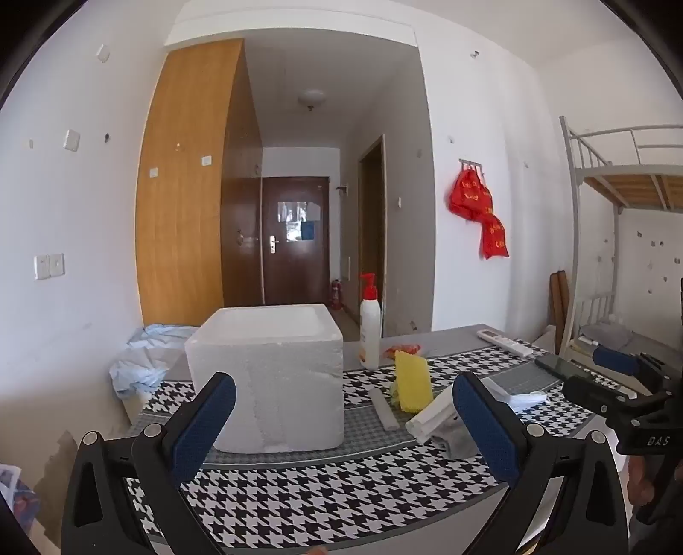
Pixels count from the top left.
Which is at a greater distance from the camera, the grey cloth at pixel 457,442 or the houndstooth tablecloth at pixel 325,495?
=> grey cloth
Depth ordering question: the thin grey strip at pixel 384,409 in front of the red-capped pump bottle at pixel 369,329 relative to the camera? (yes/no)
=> yes
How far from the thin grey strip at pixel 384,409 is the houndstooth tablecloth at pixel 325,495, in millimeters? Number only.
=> 185
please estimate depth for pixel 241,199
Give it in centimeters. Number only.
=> 200.3
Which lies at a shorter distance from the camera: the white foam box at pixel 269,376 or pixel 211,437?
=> pixel 211,437
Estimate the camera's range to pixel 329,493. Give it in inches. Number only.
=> 9.2
